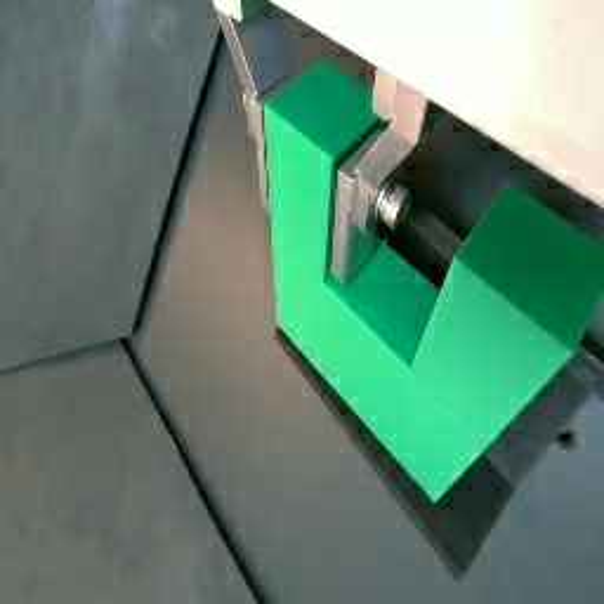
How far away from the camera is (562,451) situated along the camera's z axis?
0.159 metres

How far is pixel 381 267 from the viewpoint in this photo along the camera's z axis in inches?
5.75

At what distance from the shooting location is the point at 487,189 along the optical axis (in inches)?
6.74

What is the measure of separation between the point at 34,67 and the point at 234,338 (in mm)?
203

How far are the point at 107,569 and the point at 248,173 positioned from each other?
24.7 centimetres

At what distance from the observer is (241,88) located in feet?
0.841

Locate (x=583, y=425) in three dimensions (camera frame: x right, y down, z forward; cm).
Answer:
(12.2, 4.0, 15.4)

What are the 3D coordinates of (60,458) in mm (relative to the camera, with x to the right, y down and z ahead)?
(-203, 102, 315)

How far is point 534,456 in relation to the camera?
0.161 m

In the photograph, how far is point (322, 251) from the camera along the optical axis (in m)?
0.133

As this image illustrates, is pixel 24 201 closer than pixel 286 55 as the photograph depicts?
No

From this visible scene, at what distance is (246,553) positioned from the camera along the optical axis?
27.7 cm

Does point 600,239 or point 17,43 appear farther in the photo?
point 17,43

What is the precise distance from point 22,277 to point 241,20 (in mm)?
302

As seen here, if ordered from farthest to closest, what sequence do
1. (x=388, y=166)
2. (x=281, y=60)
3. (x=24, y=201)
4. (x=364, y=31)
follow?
1. (x=24, y=201)
2. (x=281, y=60)
3. (x=388, y=166)
4. (x=364, y=31)

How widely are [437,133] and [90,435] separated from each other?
324 mm

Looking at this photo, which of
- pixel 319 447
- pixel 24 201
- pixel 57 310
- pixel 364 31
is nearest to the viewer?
pixel 364 31

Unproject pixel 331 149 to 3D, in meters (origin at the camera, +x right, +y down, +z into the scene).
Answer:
(0.011, -0.034, 0.109)

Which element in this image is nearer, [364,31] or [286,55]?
[364,31]

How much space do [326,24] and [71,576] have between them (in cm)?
33.3

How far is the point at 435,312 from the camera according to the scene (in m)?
0.106

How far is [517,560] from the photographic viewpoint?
0.171 meters

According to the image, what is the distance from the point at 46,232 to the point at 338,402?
27.0 centimetres
